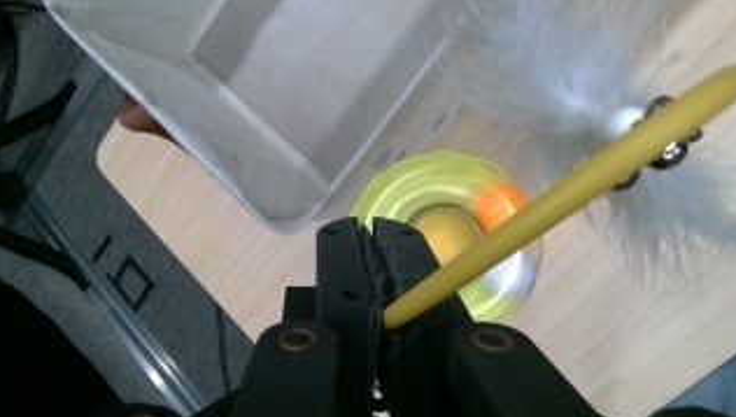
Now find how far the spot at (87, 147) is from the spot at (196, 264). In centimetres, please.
about 103.5cm
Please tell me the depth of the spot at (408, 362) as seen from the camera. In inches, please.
about 3.2in
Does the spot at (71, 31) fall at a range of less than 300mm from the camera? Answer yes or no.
no
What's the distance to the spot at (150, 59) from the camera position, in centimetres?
about 45.0cm
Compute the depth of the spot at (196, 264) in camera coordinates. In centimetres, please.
about 56.5cm
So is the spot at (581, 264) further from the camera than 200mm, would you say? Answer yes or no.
yes
